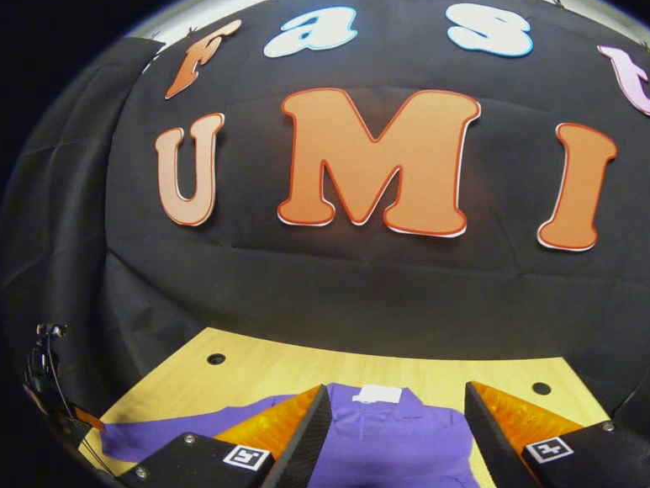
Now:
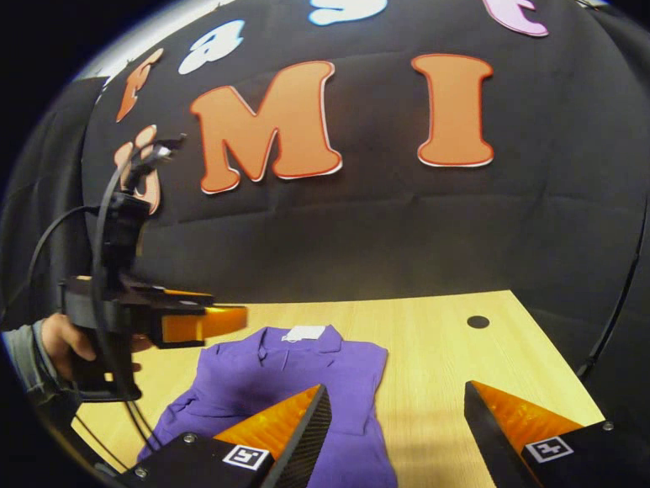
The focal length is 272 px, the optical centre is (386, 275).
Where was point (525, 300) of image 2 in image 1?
[576, 367]
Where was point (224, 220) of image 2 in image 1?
[299, 259]
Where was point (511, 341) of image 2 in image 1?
[572, 412]
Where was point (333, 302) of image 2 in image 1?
[397, 358]
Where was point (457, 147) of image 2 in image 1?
[571, 230]
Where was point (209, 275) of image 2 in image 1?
[261, 314]
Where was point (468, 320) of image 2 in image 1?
[533, 387]
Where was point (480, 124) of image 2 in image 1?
[595, 209]
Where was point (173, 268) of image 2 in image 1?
[212, 294]
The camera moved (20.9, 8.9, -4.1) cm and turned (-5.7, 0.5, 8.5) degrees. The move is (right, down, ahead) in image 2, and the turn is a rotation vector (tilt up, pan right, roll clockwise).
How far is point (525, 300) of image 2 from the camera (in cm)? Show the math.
Same point in image 1: (576, 367)
Lens distortion: too large to triangulate
Estimated depth ≈ 72.4 cm
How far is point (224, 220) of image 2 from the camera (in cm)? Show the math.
Same point in image 1: (299, 259)
Lens distortion: too large to triangulate
Estimated depth ≈ 58.0 cm
